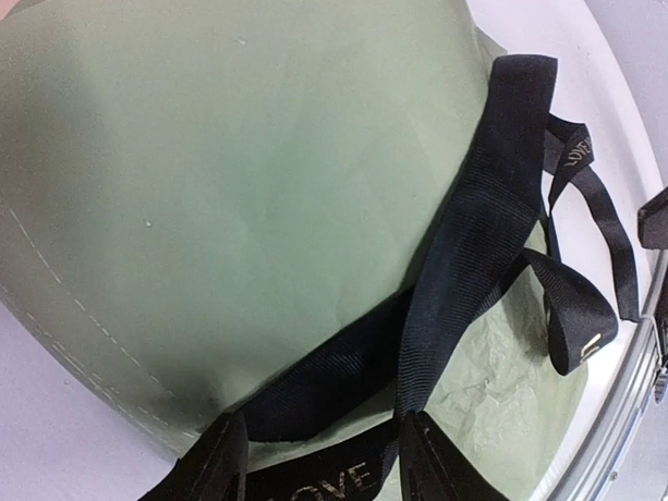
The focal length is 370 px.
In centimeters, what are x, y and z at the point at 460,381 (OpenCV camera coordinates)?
(4.6, 4.8, 12.5)

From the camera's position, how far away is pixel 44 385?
10.1 centimetres

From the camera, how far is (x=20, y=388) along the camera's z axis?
97 millimetres

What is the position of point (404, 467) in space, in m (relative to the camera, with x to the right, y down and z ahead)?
(0.019, 0.059, 0.088)

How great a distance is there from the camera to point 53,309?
0.082 meters

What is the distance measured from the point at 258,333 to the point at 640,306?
0.443m

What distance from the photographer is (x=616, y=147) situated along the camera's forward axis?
1.071 ft

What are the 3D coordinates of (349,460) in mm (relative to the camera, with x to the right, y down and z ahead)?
(5, 62, 98)

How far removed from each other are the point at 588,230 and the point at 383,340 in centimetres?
26.1

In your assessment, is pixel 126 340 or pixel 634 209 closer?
pixel 126 340

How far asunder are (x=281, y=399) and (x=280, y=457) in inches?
0.80

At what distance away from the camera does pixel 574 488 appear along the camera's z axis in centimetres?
23.0

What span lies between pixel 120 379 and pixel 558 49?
1.383 feet

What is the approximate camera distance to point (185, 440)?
0.326 ft

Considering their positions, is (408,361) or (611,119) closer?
(408,361)

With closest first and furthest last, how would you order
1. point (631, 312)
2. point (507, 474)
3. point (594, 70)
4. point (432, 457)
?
point (432, 457) < point (507, 474) < point (631, 312) < point (594, 70)

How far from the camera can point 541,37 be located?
272 millimetres

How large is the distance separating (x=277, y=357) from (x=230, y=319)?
0.72 inches

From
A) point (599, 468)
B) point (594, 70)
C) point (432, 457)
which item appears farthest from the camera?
point (594, 70)

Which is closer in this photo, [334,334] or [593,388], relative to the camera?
[334,334]

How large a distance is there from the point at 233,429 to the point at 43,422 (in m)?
0.088

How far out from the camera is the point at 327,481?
0.311ft

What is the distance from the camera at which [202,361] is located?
97mm
